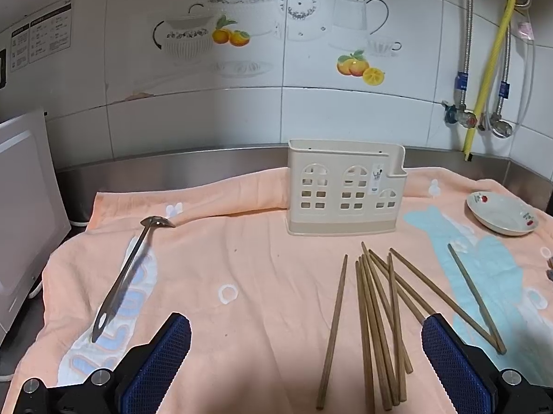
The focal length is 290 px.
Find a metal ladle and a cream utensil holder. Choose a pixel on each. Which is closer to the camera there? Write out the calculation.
Metal ladle: at (114, 291), depth: about 30.7 cm
Cream utensil holder: at (343, 186), depth: about 42.7 cm
Compare the depths: 30.7 < 42.7
Closer: metal ladle
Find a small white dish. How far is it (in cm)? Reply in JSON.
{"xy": [502, 213], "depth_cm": 56.7}
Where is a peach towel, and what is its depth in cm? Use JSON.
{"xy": [234, 261], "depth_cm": 39.3}
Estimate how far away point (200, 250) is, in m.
0.409
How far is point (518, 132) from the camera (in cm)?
60.7
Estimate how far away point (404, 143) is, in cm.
57.9
